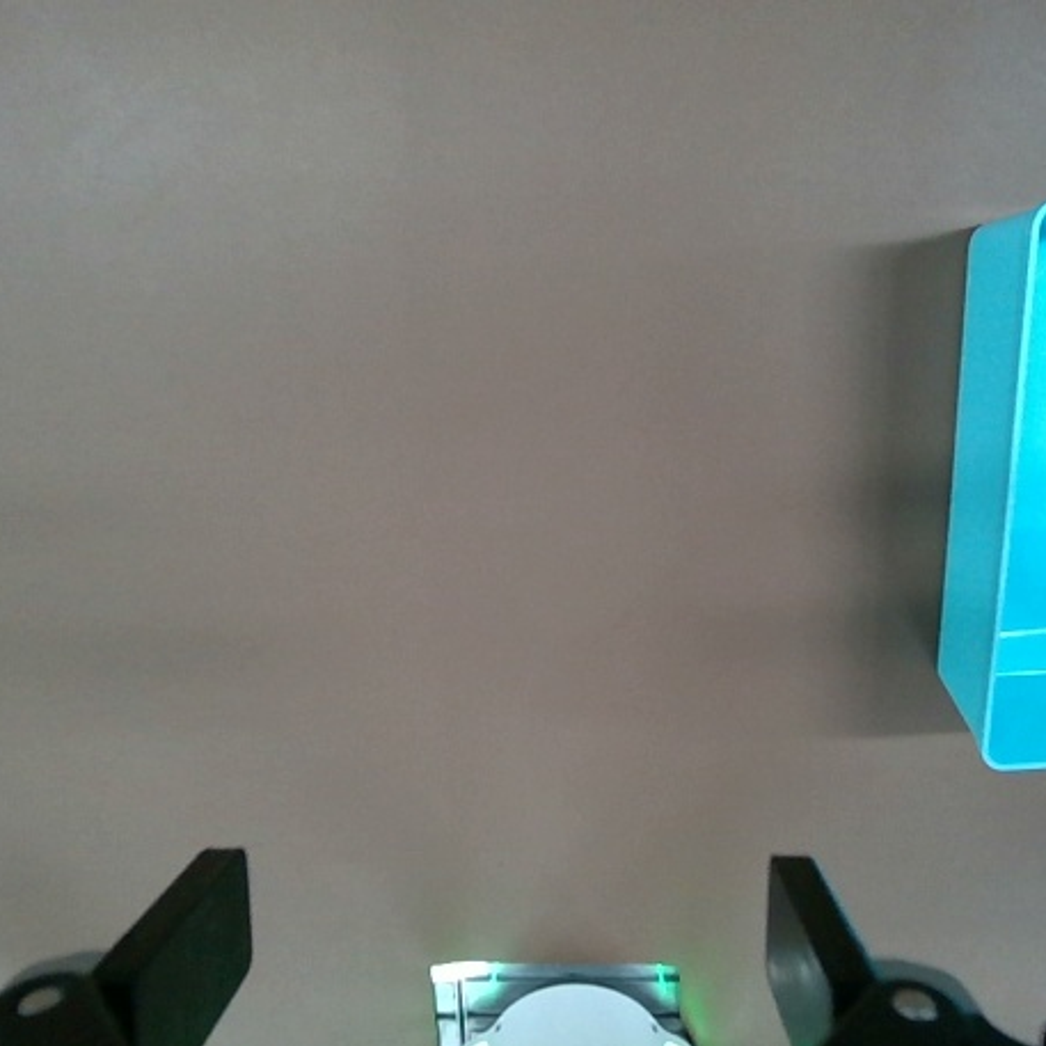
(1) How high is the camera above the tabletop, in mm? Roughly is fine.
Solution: 565 mm.
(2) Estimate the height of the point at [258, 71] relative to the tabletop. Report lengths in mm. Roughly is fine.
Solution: 0 mm.
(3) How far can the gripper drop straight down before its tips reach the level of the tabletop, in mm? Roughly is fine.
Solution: 428 mm.
